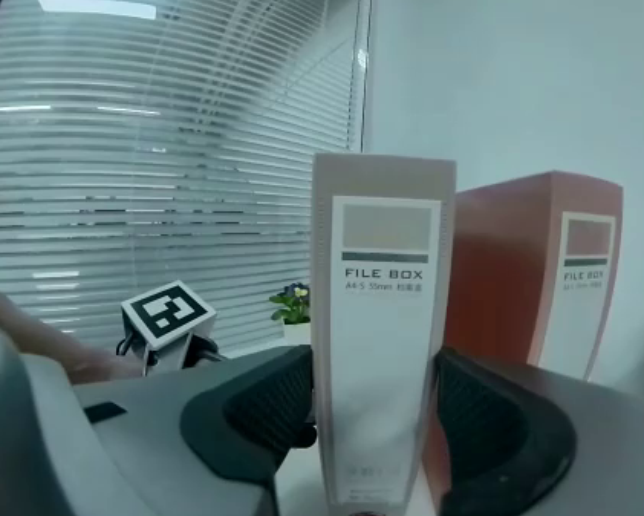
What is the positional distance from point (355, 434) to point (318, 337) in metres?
0.054

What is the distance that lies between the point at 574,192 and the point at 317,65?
0.710 m

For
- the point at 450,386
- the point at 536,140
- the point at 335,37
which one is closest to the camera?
the point at 450,386

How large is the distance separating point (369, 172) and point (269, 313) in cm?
54.9

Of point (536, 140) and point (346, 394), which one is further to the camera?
point (536, 140)

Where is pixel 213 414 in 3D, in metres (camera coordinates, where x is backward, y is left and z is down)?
(-0.053, 0.028, 0.039)

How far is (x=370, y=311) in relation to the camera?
0.085 meters

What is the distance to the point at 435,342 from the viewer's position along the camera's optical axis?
8.2cm

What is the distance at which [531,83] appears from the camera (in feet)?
1.240

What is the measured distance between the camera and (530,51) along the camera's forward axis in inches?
13.70

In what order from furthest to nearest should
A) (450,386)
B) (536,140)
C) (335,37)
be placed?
(335,37) → (536,140) → (450,386)

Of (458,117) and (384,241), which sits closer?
(384,241)

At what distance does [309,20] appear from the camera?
480 mm

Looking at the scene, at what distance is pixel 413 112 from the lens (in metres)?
0.648

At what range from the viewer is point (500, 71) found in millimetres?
426

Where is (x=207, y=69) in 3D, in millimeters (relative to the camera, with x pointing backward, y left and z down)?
(-396, 267, -386)

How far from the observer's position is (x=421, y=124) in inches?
25.09

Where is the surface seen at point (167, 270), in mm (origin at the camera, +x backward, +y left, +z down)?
(-445, 310, 29)

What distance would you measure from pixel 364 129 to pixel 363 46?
30.3cm

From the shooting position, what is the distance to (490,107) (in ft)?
1.563

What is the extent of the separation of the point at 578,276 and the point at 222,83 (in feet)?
2.058

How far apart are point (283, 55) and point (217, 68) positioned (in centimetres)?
18.0

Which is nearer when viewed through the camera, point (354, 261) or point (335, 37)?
point (354, 261)
